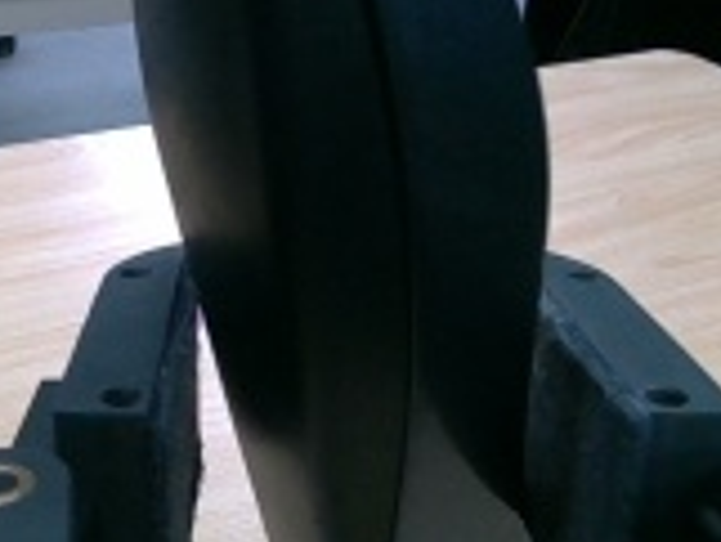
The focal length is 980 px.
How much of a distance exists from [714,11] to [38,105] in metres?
1.27

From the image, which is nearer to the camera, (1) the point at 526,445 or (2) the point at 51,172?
(1) the point at 526,445

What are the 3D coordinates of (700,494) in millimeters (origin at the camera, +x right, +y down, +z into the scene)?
(26, 17, 78)

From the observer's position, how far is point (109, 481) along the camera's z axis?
0.242 ft

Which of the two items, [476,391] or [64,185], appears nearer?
[476,391]

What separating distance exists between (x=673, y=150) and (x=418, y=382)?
0.59 metres

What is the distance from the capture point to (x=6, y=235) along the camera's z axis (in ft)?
1.49

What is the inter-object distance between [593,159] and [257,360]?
1.796 ft

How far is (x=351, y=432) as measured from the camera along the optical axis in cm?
8.1

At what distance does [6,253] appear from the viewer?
441mm

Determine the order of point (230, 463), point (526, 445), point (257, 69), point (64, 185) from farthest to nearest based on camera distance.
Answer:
point (64, 185) → point (230, 463) → point (526, 445) → point (257, 69)

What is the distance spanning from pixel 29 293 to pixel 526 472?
359mm

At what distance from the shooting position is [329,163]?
2.89 inches

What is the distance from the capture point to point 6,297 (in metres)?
0.41

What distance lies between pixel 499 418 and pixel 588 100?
2.091 feet

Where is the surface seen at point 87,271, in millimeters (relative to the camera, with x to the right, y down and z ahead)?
(-127, 0, 438)

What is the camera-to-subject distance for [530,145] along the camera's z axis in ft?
0.25

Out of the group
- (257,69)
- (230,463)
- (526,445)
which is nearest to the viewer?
(257,69)

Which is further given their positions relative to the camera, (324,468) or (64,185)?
(64,185)

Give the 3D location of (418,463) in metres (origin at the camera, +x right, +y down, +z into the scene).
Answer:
(0.005, 0.016, 0.082)

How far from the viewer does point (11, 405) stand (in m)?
0.35

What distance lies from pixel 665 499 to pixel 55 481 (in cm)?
4.6

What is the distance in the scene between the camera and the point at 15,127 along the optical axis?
1.87m
